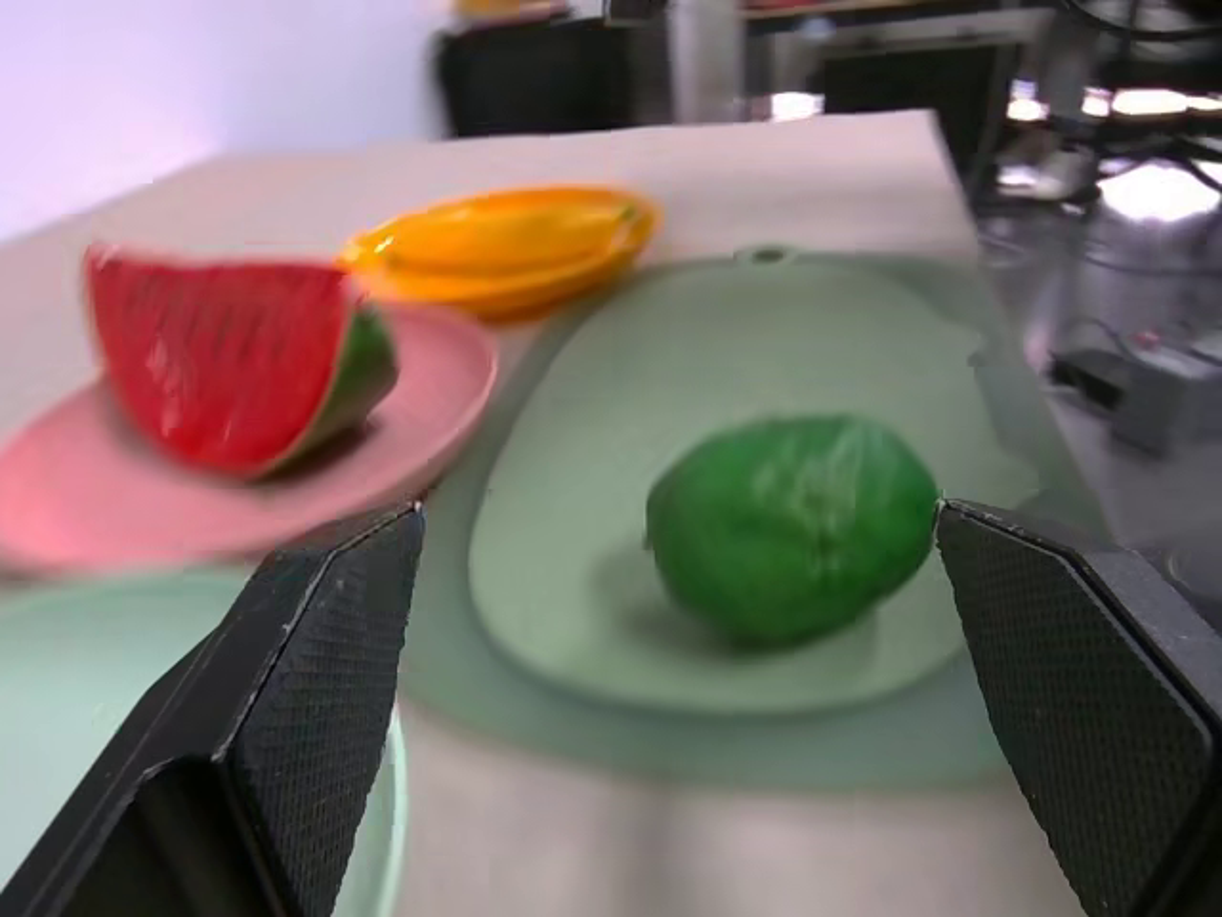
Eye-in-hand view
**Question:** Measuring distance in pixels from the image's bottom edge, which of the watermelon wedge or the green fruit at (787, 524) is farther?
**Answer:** the watermelon wedge

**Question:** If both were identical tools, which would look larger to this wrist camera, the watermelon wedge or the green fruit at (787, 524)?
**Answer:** the green fruit

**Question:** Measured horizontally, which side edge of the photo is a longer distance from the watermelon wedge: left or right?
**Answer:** right

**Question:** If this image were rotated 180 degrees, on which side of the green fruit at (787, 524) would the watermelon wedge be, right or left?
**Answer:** right

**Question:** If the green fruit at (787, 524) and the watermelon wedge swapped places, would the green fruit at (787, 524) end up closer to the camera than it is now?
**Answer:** no

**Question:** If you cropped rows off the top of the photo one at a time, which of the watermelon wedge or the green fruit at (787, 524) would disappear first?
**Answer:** the watermelon wedge

